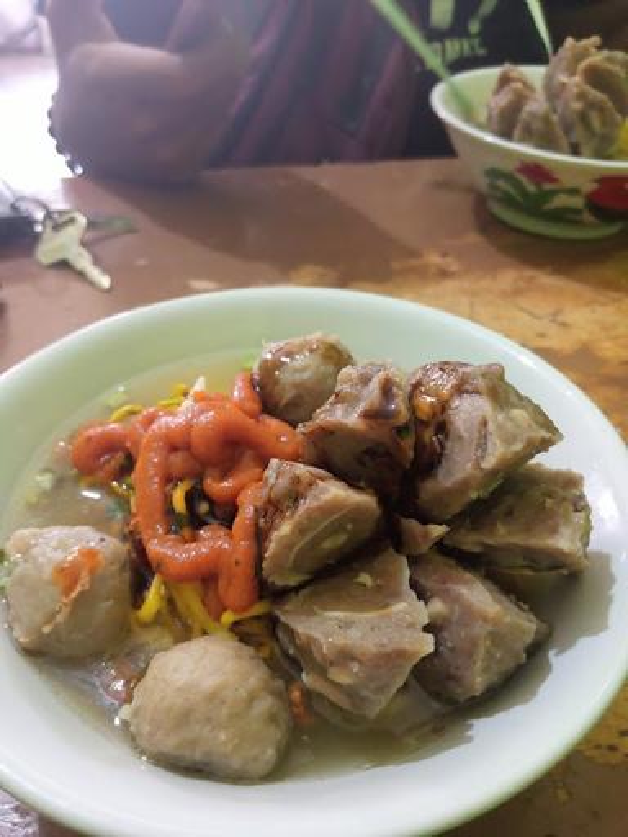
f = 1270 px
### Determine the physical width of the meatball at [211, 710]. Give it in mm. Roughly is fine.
37 millimeters

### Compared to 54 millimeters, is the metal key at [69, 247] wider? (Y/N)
N

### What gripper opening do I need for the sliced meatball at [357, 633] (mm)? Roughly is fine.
34 millimeters

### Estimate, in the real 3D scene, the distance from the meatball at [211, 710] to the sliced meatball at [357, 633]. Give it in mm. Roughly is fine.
38 millimeters

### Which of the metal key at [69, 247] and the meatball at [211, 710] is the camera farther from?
the metal key

